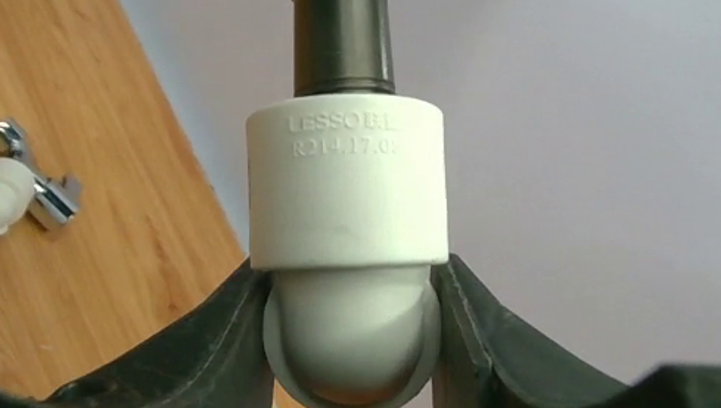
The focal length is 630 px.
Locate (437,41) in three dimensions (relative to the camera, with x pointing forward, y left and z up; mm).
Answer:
(653, -79, 168)

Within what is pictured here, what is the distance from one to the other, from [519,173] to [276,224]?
1.796 feet

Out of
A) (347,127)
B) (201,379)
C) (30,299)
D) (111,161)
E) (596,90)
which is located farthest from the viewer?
(596,90)

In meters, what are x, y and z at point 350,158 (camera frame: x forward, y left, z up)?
(0.109, 0.002, 0.008)

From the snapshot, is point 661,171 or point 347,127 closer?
point 347,127

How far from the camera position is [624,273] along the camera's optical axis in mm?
602

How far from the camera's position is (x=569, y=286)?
617mm

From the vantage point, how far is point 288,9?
0.704 metres

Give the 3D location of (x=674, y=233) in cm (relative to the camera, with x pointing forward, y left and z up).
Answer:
(58.8, -29.0, -2.7)

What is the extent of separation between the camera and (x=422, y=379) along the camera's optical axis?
117mm

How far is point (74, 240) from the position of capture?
18.74 inches

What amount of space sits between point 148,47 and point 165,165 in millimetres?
200

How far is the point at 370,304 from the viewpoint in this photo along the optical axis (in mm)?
111

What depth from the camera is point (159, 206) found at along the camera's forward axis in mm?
597

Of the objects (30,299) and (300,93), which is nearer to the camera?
(300,93)

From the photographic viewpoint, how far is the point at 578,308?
0.615 metres

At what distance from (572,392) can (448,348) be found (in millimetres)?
24

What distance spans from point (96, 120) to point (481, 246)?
39.2 centimetres

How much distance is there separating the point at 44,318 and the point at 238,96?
37.4 centimetres

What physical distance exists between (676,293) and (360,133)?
0.569 m

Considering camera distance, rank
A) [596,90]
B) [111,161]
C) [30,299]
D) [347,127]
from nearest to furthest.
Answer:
[347,127]
[30,299]
[111,161]
[596,90]

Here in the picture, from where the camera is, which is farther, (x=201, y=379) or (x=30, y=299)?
(x=30, y=299)

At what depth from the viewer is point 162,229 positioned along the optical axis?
584mm
